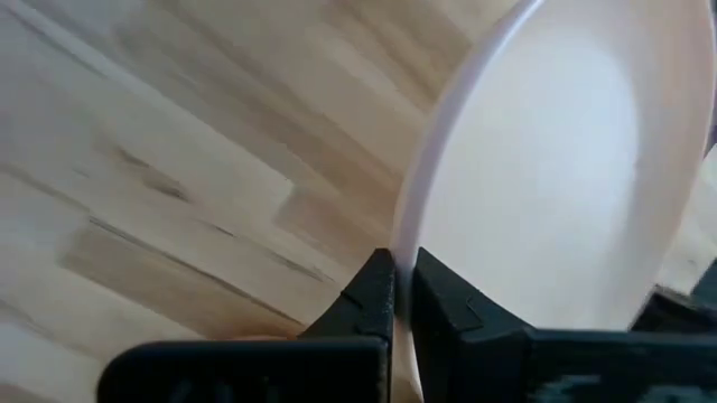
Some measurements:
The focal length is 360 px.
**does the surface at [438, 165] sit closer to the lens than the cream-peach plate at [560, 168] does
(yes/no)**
Yes.

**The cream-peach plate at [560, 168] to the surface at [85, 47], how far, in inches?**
About 11.0 in, straight-line.

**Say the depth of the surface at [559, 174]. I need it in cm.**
15.9 cm or so.

